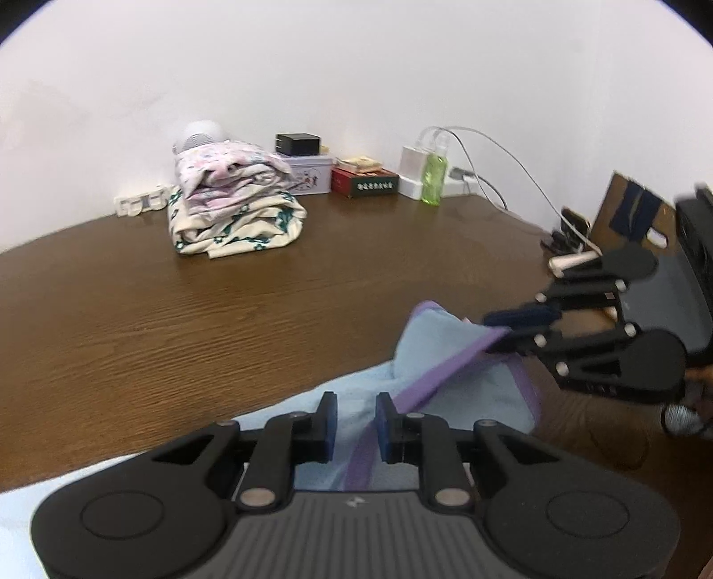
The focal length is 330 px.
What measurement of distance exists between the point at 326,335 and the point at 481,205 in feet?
1.639

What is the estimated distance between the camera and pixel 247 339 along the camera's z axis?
0.236 meters

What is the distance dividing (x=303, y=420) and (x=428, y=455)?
0.045m

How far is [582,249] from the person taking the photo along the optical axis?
0.471 metres

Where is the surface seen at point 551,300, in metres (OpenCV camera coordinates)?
(0.137, -0.015, 0.203)

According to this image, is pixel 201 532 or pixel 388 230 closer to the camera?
pixel 201 532

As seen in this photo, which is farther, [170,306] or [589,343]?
[170,306]

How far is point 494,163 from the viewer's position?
28.75 inches

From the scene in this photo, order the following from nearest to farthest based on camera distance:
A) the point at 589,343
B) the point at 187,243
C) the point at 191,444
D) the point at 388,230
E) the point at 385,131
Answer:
1. the point at 191,444
2. the point at 589,343
3. the point at 187,243
4. the point at 388,230
5. the point at 385,131

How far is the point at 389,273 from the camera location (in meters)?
0.334

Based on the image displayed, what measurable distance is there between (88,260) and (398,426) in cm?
40.3

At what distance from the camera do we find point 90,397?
0.555ft

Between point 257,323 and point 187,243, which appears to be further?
point 187,243

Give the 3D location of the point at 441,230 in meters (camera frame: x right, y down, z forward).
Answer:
(0.121, -0.131, 0.449)

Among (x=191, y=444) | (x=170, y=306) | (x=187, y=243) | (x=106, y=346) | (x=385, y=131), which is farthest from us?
(x=385, y=131)

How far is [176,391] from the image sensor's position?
0.621ft

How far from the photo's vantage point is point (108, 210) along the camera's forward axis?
1.335 ft

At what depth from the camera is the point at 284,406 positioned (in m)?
0.189

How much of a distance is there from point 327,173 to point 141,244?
0.309 metres

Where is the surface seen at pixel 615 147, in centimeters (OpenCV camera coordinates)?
(96.0, -64.9, 81.4)

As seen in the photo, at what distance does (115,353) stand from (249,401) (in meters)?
0.120

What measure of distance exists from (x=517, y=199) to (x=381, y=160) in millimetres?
497

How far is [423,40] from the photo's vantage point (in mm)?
462
